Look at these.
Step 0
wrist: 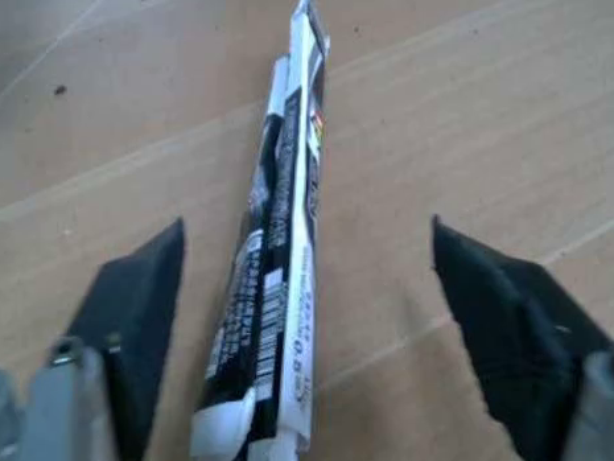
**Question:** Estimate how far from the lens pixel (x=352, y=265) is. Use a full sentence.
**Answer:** The camera is separated from pixel (x=352, y=265) by 20.4 cm.

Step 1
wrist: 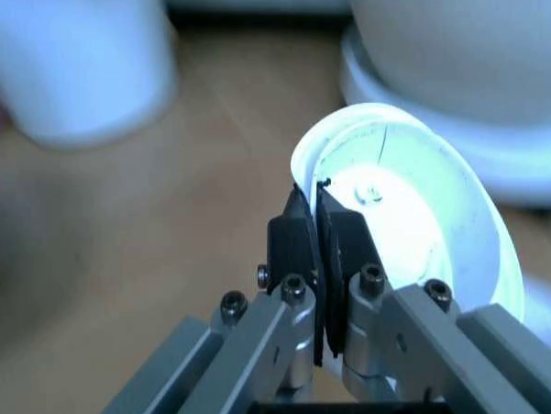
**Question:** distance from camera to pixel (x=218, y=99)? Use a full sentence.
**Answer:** The z-distance from the camera to pixel (x=218, y=99) is 70.0 cm.

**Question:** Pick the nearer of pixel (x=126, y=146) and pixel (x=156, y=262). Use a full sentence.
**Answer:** Between pixel (x=126, y=146) and pixel (x=156, y=262), the one more in the foreground is pixel (x=156, y=262).

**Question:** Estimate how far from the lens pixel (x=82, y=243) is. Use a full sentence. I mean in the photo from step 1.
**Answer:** Relative to the camera, pixel (x=82, y=243) sits at a depth of 45.8 cm.

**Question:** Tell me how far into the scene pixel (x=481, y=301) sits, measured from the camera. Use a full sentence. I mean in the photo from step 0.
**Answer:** The camera's distance to pixel (x=481, y=301) comes out to 11.9 cm.

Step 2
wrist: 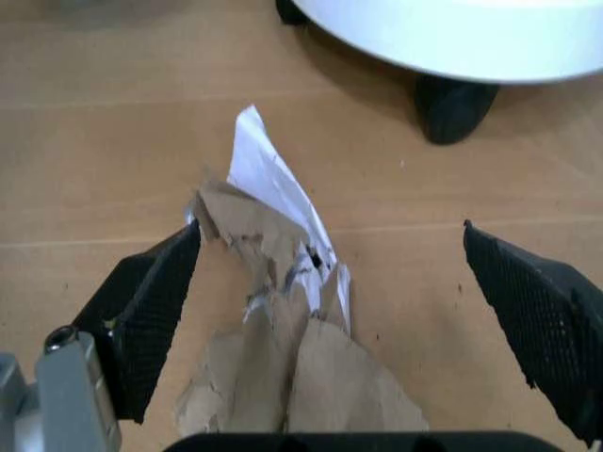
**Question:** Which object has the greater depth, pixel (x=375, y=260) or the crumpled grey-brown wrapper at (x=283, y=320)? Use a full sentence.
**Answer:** In this photo, of pixel (x=375, y=260) and the crumpled grey-brown wrapper at (x=283, y=320), the more distant one is pixel (x=375, y=260).

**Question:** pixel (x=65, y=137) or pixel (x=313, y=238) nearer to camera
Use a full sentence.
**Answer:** Comparing pixel (x=65, y=137) with pixel (x=313, y=238), the nearer to the camera is pixel (x=313, y=238).

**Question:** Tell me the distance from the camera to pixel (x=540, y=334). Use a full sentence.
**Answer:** The estimated depth of pixel (x=540, y=334) from the camera is 8.5 cm.

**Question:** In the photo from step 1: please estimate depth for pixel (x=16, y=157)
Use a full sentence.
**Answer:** The scene depth at pixel (x=16, y=157) is 61.7 cm.

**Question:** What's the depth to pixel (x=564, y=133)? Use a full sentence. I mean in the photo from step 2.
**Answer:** The z-distance from the camera to pixel (x=564, y=133) is 31.0 cm.

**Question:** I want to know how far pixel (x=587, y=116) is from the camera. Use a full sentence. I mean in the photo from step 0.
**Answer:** Pixel (x=587, y=116) sits 25.3 cm from the camera.

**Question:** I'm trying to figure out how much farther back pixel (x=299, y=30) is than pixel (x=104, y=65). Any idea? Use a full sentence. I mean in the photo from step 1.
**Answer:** Measured from the camera, pixel (x=299, y=30) sits behind pixel (x=104, y=65) by 32.8 cm.

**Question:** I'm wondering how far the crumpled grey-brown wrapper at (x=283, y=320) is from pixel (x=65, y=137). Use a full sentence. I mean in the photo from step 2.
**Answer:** The real-world distance between pixel (x=65, y=137) and the crumpled grey-brown wrapper at (x=283, y=320) is approximately 31.7 cm.

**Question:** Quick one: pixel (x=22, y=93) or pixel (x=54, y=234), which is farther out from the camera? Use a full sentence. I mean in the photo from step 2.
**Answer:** Of pixel (x=54, y=234) and pixel (x=22, y=93), the one sitting further away is pixel (x=22, y=93).

